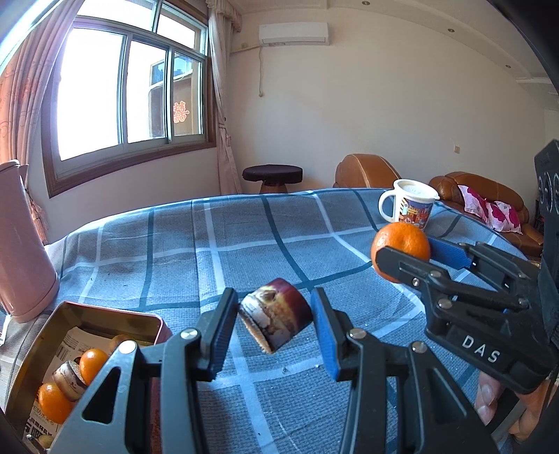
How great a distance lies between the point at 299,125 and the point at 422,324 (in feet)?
7.907

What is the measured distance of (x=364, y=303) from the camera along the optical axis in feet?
0.736

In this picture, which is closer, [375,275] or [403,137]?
[375,275]

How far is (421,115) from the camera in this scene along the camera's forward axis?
1739 millimetres

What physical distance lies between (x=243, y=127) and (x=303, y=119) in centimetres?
71.4

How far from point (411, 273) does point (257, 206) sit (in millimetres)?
304

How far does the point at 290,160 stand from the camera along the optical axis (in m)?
2.363

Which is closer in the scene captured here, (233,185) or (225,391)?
(225,391)

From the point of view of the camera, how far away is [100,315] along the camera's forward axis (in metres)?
0.146

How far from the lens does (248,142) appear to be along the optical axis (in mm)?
2343

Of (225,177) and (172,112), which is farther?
(225,177)

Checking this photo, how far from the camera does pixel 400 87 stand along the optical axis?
1.653 m

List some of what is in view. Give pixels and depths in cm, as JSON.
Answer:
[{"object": "blue checked tablecloth", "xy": [209, 244], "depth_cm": 32.4}]

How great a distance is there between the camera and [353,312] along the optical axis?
0.215 meters

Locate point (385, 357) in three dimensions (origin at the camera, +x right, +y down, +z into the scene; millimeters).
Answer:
(44, 47, 66)

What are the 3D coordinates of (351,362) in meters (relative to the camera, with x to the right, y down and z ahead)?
(0.029, 0.046, 0.066)

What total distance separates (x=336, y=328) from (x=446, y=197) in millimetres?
2569

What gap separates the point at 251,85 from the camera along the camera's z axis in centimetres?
201.8
